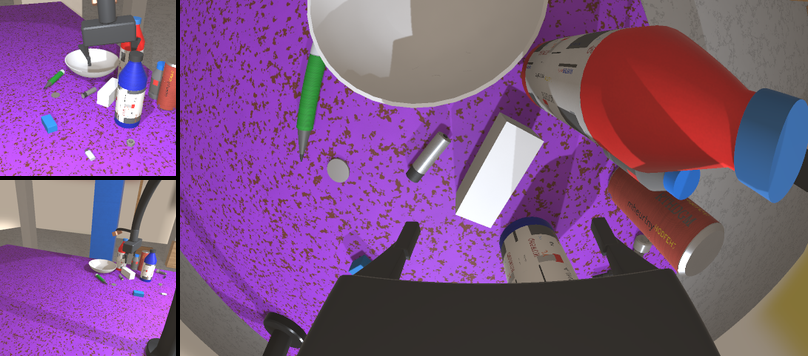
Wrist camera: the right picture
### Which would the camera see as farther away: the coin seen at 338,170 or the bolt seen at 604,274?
the bolt

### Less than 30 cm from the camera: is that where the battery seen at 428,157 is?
yes

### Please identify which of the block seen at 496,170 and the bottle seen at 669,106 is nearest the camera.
the bottle

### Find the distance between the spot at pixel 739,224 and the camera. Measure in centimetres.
135.1 cm

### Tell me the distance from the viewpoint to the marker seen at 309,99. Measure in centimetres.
18.5 cm

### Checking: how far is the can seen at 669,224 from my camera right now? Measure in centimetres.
17.6 cm

